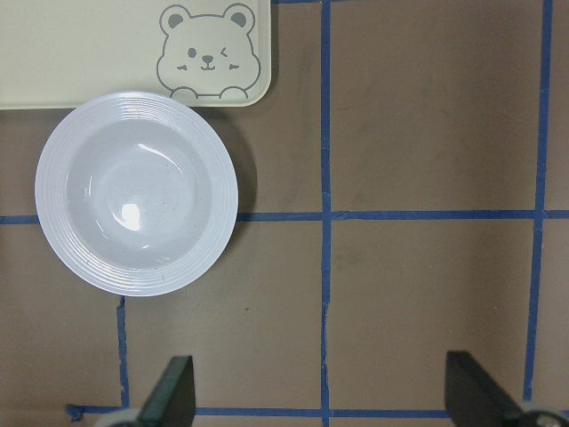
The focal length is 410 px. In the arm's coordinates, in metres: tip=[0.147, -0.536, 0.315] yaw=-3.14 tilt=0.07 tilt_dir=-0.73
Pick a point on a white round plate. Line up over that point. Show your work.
White round plate: at (137, 182)
Spot straight below the gripper: (312, 250)
Gap right in the image ≈ -0.200 m
Gap up in the image ≈ 0.080 m
Image right, in the arm's axes = (cos(yaw), sin(yaw)) = (cos(-3.14), sin(-3.14)) = (-1.000, -0.002)
Image up, in the arm's axes = (-sin(yaw), cos(yaw)) = (0.002, -1.000)
Move = gap right × image right + gap up × image up = -0.200 × (-1.000, -0.002) + 0.080 × (0.002, -1.000) = (0.200, -0.080) m
Target = tip + move = (0.147, -0.536) + (0.200, -0.080) = (0.347, -0.616) m
Length of the move = √(0.200² + (-0.080)²) = 0.215 m
Lined up before the move (within 0.02 m)? 0.215 ≥ 0.02, so no
